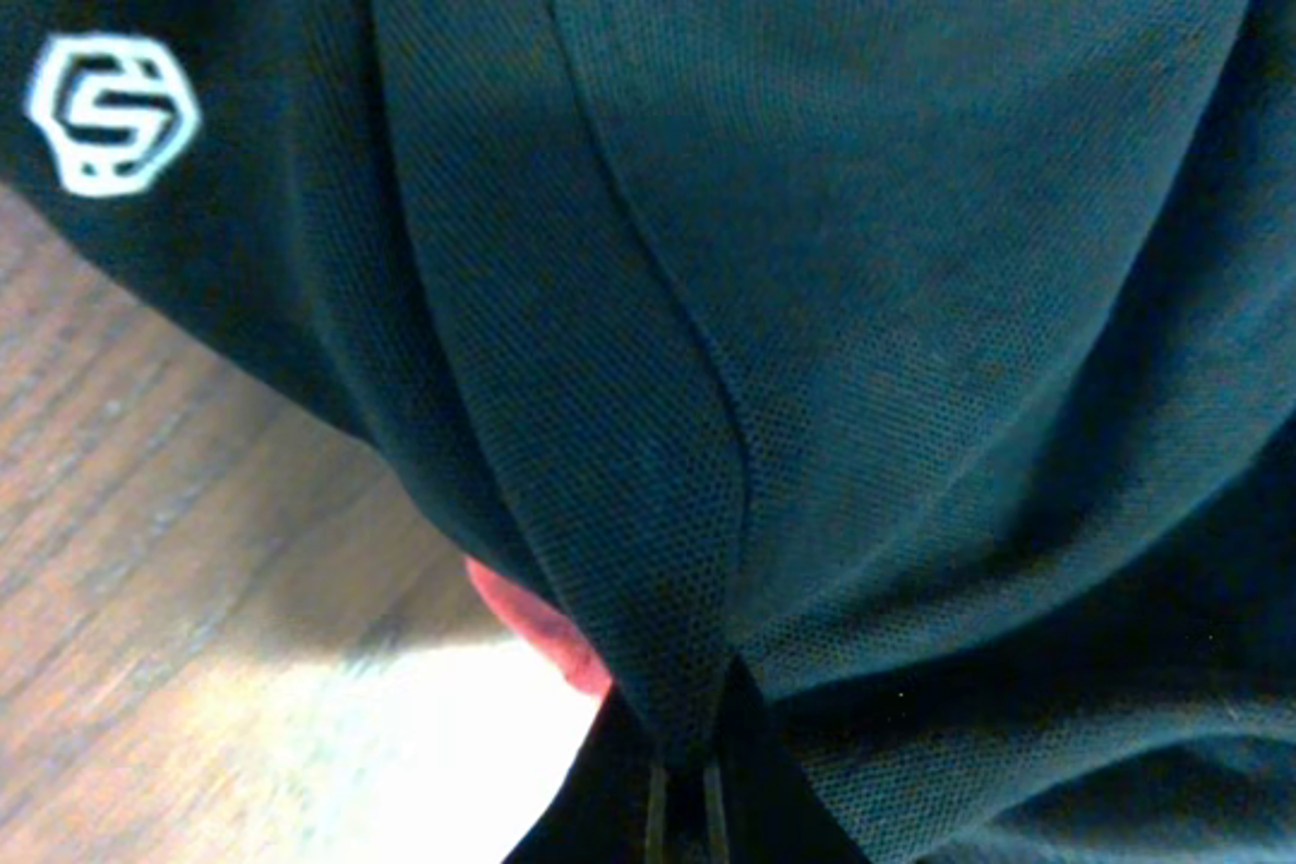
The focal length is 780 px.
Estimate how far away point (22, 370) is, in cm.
10.5
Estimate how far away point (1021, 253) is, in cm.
9.8
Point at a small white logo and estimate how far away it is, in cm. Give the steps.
Pixel: (114, 109)
Edge pixels: (30, 115), (198, 115)
Span in the image = 198 - 30 = 168 px
Physical span ~ 1.8 cm
Depth = focal length * physical span / span in the image = 780 * 1.8 / 168 = 8.4 cm
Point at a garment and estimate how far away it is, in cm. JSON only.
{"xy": [874, 327], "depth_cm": 9.1}
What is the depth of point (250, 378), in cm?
10.9
